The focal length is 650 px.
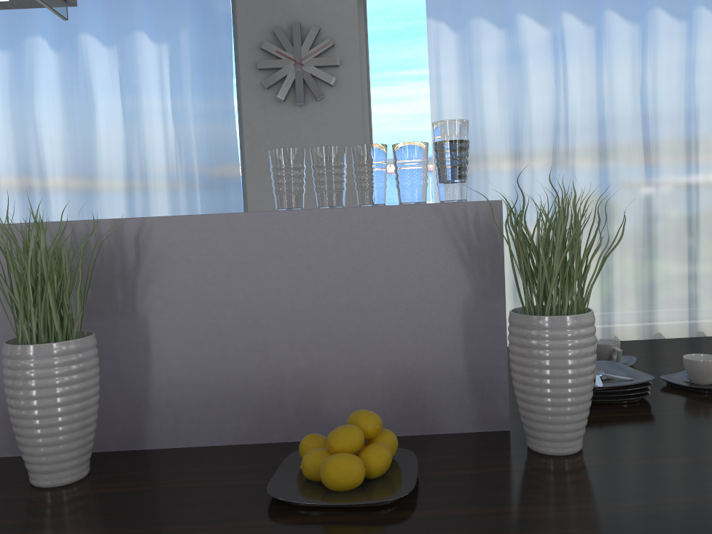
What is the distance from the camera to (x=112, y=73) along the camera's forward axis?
4047mm

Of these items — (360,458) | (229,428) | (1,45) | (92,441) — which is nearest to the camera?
(360,458)

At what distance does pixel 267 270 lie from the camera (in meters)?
1.23

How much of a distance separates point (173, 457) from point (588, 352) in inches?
30.1

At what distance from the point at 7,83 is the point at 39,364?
3680 mm

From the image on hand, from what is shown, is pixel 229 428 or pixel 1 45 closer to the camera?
pixel 229 428

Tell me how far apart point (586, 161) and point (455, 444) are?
3.38 meters

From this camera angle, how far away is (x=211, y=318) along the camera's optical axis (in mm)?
1234

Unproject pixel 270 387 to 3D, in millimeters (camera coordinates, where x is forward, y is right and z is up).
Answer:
(1244, -164, -233)

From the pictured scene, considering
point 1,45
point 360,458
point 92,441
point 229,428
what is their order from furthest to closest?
1. point 1,45
2. point 229,428
3. point 92,441
4. point 360,458

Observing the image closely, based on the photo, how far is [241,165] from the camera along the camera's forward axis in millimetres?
4318

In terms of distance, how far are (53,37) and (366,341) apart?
12.2 feet

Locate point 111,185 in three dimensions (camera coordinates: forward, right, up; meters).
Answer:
(4.14, -1.56, 0.52)

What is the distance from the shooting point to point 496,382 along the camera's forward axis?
4.10 ft

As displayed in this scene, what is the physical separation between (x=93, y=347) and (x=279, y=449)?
15.1 inches

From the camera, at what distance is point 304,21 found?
4.01m

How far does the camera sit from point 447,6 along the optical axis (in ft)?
13.4

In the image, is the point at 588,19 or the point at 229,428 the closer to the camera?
the point at 229,428

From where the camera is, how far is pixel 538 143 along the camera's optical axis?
13.6ft

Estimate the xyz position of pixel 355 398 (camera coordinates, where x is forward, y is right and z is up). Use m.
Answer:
(1.25, 0.00, -0.25)

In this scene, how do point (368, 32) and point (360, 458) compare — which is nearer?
point (360, 458)

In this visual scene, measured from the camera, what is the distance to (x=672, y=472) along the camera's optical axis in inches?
40.1

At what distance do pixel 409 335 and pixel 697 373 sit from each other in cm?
73
